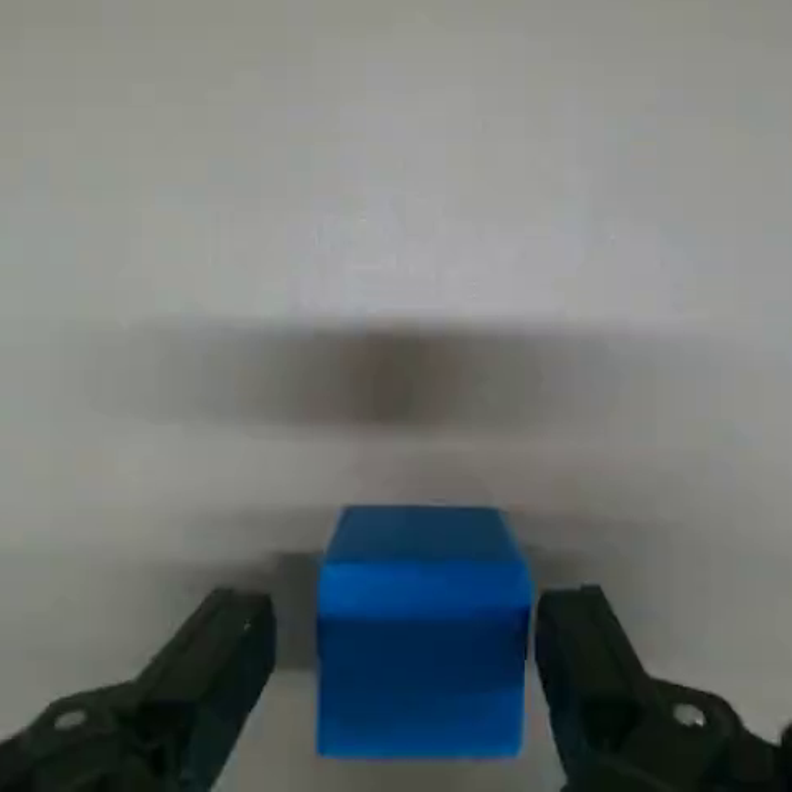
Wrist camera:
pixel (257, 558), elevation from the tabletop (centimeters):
0
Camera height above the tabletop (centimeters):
19
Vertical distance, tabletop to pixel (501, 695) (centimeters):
5
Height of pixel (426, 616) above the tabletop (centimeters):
5
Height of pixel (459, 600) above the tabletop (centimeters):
5
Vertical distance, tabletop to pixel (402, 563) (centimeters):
5
